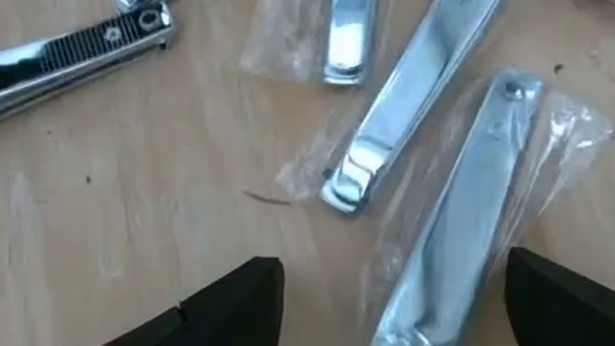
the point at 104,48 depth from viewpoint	12.2 cm
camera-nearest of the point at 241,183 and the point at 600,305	The point at 600,305
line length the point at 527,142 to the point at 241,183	6.8 cm
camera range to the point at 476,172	10.0 cm
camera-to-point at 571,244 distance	9.7 cm
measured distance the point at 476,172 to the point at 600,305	3.8 cm
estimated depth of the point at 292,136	11.3 cm
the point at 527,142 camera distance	10.2 cm
